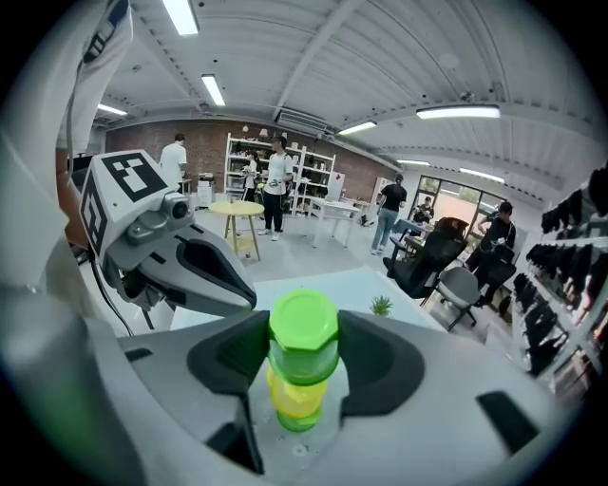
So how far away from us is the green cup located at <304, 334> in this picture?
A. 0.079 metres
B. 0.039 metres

A

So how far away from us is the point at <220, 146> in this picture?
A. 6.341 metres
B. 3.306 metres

B

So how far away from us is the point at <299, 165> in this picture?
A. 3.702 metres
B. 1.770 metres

A

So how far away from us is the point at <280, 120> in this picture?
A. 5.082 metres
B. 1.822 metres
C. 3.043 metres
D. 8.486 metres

C

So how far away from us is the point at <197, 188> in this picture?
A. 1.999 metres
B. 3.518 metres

B

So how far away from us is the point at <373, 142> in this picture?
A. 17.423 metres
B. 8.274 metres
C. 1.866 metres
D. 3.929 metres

D

